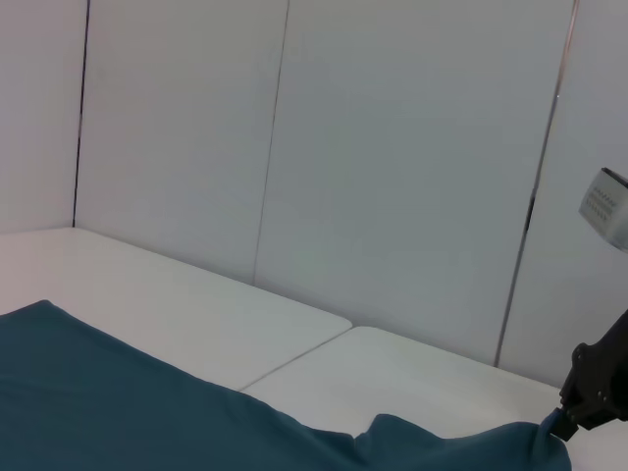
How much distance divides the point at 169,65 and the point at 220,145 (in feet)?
0.543

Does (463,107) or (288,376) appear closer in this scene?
(288,376)

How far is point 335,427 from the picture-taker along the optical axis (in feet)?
1.841

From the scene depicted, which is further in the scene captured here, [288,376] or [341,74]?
[341,74]

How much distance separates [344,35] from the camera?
848 millimetres

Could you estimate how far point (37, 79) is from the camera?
1.008 m

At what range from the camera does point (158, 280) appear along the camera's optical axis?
2.975ft

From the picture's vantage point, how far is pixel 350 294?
88.6cm

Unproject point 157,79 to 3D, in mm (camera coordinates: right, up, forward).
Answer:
(-252, 269, 1013)

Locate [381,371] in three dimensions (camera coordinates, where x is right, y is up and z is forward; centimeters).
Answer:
(8.7, -15.6, 70.6)

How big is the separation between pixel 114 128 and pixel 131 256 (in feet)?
0.787

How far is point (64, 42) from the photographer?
1037mm

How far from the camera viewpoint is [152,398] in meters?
0.546

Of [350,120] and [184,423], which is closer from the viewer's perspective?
[184,423]

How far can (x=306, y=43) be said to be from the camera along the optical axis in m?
0.877

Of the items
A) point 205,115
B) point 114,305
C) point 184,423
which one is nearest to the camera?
point 184,423

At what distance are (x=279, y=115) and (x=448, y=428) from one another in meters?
0.525

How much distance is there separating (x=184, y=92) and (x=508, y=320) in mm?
616

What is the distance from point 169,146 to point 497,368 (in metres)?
0.627

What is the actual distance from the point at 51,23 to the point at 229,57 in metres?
0.320

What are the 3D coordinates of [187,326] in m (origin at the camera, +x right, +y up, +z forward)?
(-0.149, -0.108, 0.747)

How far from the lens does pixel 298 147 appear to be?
90.2cm

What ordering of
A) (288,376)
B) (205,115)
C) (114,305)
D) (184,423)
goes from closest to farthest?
(184,423), (288,376), (114,305), (205,115)
